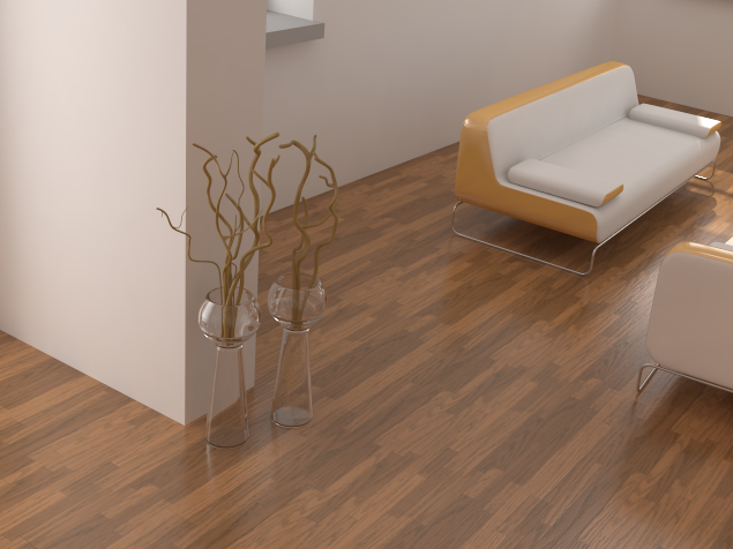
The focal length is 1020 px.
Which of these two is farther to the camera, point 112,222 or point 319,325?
point 319,325

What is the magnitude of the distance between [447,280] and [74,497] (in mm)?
2143

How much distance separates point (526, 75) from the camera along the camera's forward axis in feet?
24.3

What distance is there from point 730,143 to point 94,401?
5.30m

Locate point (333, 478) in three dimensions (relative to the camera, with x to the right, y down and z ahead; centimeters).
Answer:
(-11, 67, 343)

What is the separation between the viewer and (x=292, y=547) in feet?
10.2

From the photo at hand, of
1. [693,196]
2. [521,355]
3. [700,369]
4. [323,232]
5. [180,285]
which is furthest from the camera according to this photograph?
[693,196]

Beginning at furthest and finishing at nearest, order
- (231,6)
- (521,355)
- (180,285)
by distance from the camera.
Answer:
(521,355), (180,285), (231,6)

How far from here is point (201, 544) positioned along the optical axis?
10.2 feet

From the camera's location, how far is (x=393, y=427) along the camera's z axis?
3.72 meters

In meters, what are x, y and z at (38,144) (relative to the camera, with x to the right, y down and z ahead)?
(-1.14, -0.46, 3.67)

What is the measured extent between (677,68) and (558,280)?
13.2 ft

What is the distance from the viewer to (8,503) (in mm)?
3237

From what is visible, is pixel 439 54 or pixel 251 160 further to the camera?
pixel 439 54

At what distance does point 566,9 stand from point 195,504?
18.0ft

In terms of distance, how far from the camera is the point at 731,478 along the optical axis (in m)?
3.55

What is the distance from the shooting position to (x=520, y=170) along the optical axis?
16.8ft

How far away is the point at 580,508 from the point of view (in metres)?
3.35

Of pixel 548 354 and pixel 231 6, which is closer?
pixel 231 6

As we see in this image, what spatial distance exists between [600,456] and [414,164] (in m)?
3.11

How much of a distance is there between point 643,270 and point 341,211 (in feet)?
5.38

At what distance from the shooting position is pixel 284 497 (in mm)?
3326

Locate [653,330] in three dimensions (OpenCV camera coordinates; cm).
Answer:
(110, 22, 386)
